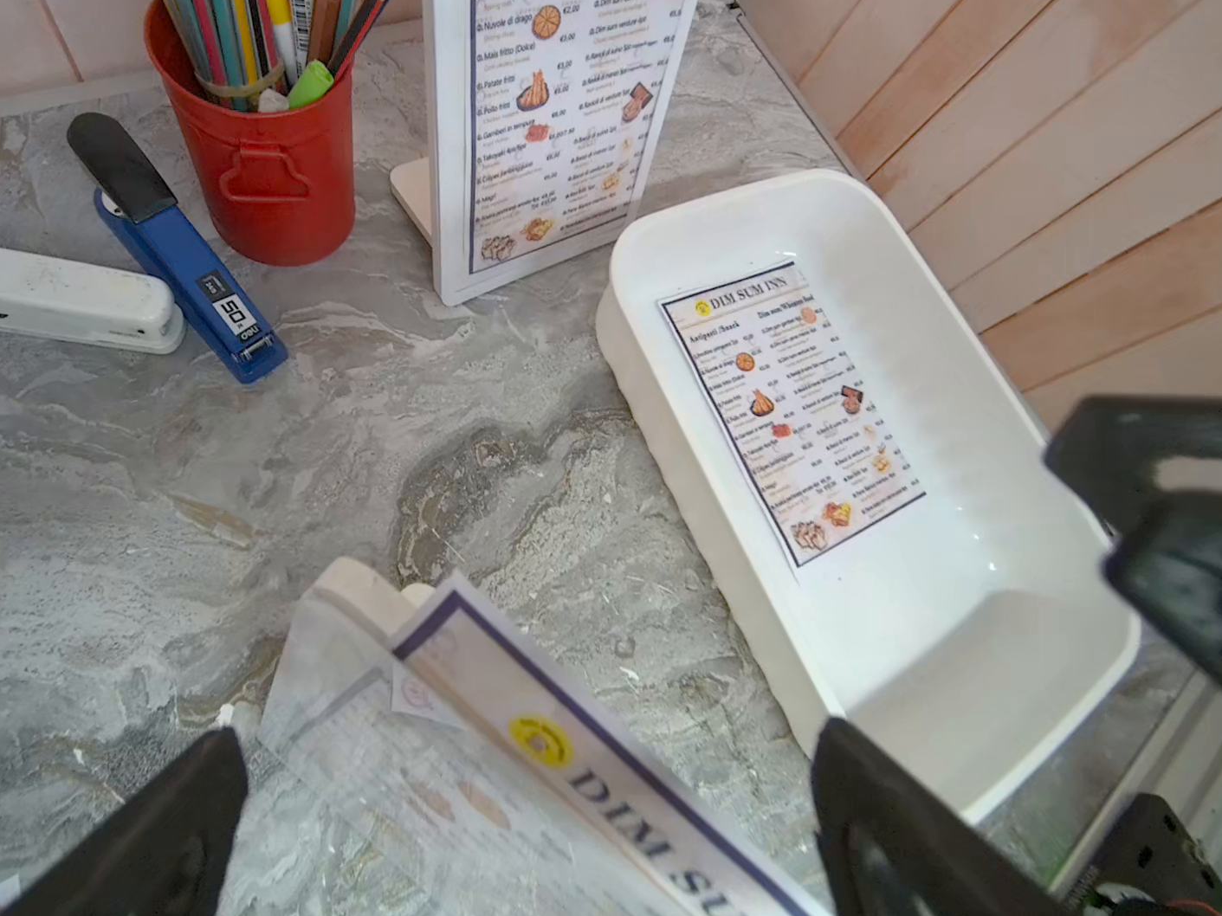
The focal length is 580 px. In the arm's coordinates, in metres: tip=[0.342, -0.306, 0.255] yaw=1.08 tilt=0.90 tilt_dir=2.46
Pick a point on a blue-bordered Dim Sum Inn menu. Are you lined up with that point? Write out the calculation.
Blue-bordered Dim Sum Inn menu: pixel (572, 765)
Where the gripper would land if it went straight down: (502, 738)
Gap right in the picture: about 0.013 m
Gap up in the picture: about -0.005 m
Picture right, in the arm's axes = (cos(yaw), sin(yaw)) = (cos(1.08), sin(1.08)) = (0.471, 0.882)
Picture up, in the arm's axes = (-sin(yaw), cos(yaw)) = (-0.882, 0.471)
Move = gap right * picture right + gap up * picture up = 0.013 * (0.471, 0.882) + (-0.005) * (-0.882, 0.471) = (0.011, 0.009) m
Goal = tip + move = (0.342, -0.306) + (0.011, 0.009) = (0.353, -0.297) m
Length of the move = sqrt(0.011^2 + 0.009^2) = 0.014 m
Lined up (within 0.02 m)? 0.014 < 0.02, so yes
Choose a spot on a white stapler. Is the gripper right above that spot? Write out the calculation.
White stapler: pixel (60, 296)
Where the gripper would land if it went straight down: (502, 738)
Gap right in the picture: about -0.194 m
Gap up in the picture: about 0.178 m
Picture right, in the arm's axes = (cos(yaw), sin(yaw)) = (cos(1.08), sin(1.08)) = (0.471, 0.882)
Picture up, in the arm's axes = (-sin(yaw), cos(yaw)) = (-0.882, 0.471)
Move = gap right * picture right + gap up * picture up = -0.194 * (0.471, 0.882) + 0.178 * (-0.882, 0.471) = (-0.248, -0.087) m
Goal = tip + move = (0.342, -0.306) + (-0.248, -0.087) = (0.094, -0.393) m
Length of the move = sqrt((-0.248)^2 + (-0.087)^2) = 0.263 m
Lined up (within 0.02 m)? 0.263 >= 0.02, so no
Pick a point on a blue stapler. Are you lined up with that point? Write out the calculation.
Blue stapler: pixel (187, 254)
Where the gripper would land if it went straight down: (502, 738)
Gap right in the picture: about -0.139 m
Gap up in the picture: about 0.206 m
Picture right, in the arm's axes = (cos(yaw), sin(yaw)) = (cos(1.08), sin(1.08)) = (0.471, 0.882)
Picture up, in the arm's axes = (-sin(yaw), cos(yaw)) = (-0.882, 0.471)
Move = gap right * picture right + gap up * picture up = -0.139 * (0.471, 0.882) + 0.206 * (-0.882, 0.471) = (-0.247, -0.026) m
Goal = tip + move = (0.342, -0.306) + (-0.247, -0.026) = (0.095, -0.332) m
Length of the move = sqrt((-0.247)^2 + (-0.026)^2) = 0.248 m
Lined up (within 0.02 m)? 0.248 >= 0.02, so no
